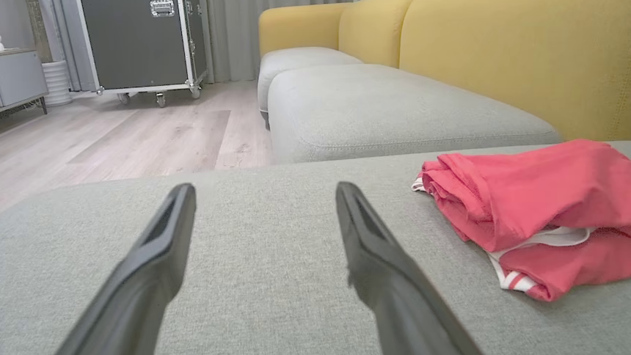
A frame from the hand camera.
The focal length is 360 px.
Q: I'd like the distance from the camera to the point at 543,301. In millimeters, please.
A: 260 millimeters
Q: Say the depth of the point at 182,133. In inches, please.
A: 75.8 inches
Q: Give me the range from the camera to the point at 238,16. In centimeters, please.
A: 339.7 centimeters
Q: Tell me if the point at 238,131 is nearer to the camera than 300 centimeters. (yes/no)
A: yes
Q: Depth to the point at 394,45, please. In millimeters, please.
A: 1739 millimeters
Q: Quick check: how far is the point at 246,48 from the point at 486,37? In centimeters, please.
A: 286.2 centimeters
